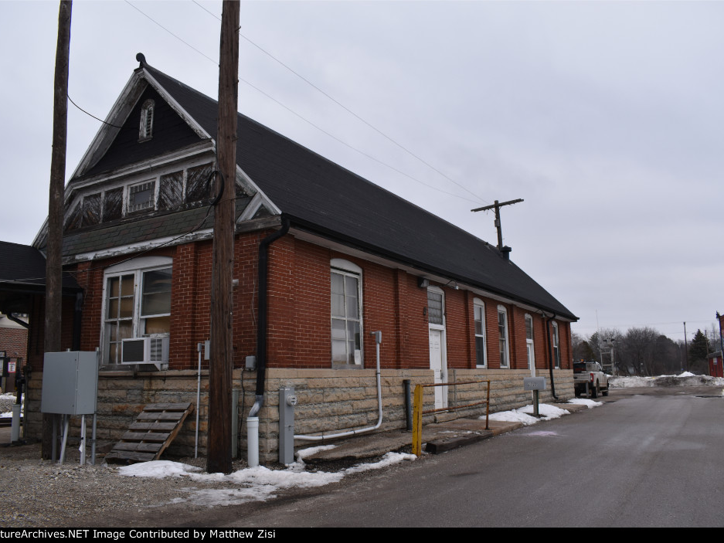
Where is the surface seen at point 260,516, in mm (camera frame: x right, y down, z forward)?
(-1074, 2600, 6249)

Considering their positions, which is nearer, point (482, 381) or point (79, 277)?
point (79, 277)

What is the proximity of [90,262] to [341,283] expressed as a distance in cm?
547

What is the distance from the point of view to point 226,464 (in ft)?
27.6

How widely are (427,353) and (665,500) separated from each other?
825 centimetres

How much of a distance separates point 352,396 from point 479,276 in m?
8.28

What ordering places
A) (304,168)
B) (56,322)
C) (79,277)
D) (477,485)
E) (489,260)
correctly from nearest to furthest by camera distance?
(477,485), (56,322), (79,277), (304,168), (489,260)

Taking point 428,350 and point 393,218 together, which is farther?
point 393,218

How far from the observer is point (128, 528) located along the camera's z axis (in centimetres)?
566

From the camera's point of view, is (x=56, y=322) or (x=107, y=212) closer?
(x=56, y=322)

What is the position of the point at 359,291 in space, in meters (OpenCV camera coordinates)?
(-0.05, 0.43, 12.44)

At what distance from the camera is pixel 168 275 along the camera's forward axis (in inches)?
454

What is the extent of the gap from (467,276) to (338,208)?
4777mm

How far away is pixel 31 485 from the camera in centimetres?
727

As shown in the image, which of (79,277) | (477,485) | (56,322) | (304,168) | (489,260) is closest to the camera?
(477,485)

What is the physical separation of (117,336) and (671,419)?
14.5 m

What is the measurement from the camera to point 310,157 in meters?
17.4

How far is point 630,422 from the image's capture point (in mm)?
15793

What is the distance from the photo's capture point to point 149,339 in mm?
10664

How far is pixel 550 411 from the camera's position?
1823 cm

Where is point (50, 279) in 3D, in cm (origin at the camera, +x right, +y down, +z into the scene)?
(-524, 14, 992)

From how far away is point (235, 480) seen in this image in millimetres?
8112

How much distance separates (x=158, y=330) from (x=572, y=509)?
27.0 ft
